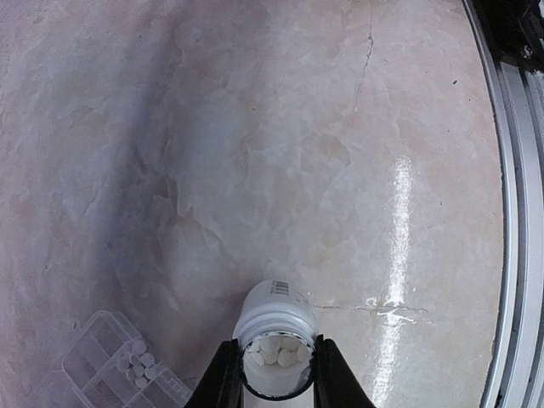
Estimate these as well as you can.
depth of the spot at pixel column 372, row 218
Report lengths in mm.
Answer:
roughly 166 mm
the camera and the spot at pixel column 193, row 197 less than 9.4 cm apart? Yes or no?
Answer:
no
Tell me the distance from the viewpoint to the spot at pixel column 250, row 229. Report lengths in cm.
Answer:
roughly 16.9 cm
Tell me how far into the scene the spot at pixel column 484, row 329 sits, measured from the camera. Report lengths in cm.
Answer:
roughly 14.6 cm
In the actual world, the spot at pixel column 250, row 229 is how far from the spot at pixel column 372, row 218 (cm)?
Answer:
roughly 7.0 cm
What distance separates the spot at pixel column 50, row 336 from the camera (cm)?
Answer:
roughly 16.2 cm
